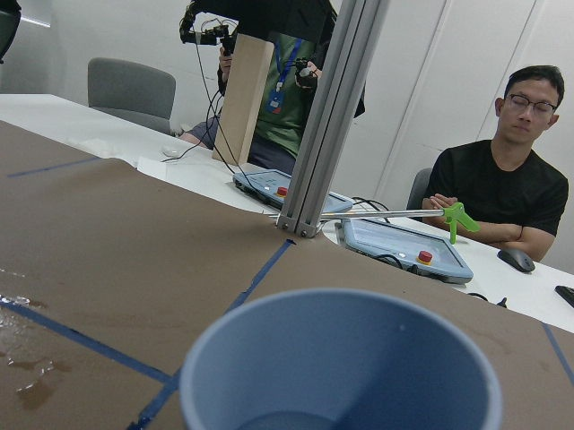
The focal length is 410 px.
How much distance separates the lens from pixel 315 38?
1.19 m

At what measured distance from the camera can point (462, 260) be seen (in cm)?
99.6

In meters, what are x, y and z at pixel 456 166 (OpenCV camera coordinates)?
(0.607, -0.171, 1.491)

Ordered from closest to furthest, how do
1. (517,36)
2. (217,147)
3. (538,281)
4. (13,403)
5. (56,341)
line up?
1. (13,403)
2. (56,341)
3. (538,281)
4. (217,147)
5. (517,36)

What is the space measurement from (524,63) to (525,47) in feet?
0.27

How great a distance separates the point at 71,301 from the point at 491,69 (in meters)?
2.44

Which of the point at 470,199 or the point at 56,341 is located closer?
the point at 56,341

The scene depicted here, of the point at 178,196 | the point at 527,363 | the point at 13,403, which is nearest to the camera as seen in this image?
the point at 13,403

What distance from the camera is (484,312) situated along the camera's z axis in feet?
1.99

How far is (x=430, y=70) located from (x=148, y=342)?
7.771 feet

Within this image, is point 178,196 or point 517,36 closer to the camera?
point 178,196

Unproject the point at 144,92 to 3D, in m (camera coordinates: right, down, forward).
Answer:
(-0.770, -0.651, 2.228)

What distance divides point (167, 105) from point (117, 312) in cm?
209.8

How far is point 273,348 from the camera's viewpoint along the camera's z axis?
151 millimetres

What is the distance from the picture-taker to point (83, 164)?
28.02 inches

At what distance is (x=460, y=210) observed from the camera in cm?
118.8

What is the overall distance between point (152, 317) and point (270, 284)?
0.524 ft

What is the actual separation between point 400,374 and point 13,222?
0.49 meters

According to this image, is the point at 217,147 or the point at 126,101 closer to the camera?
the point at 217,147

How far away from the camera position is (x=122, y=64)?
2.13 meters

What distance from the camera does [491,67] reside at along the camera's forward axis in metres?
2.25

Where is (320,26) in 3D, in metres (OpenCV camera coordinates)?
(0.093, -0.534, 1.182)

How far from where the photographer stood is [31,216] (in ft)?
1.66
